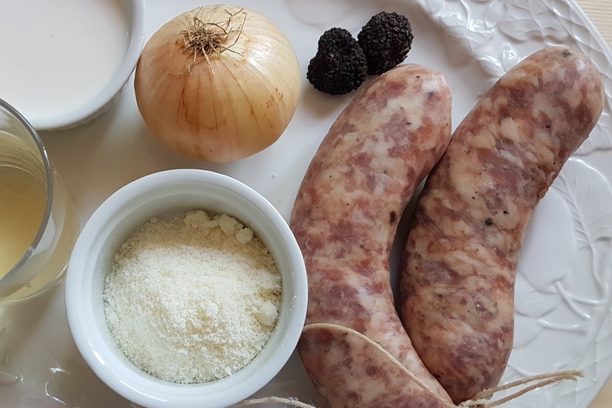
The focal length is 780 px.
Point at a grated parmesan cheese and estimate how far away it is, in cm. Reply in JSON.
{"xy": [191, 297], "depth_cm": 26.6}
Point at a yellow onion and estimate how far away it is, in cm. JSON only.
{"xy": [218, 82], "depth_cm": 27.6}
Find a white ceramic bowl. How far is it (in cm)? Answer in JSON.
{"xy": [130, 221], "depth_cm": 28.3}
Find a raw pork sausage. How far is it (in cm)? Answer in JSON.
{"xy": [361, 257], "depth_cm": 28.1}
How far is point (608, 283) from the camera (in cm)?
30.4
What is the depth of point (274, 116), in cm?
28.8
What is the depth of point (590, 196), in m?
0.31
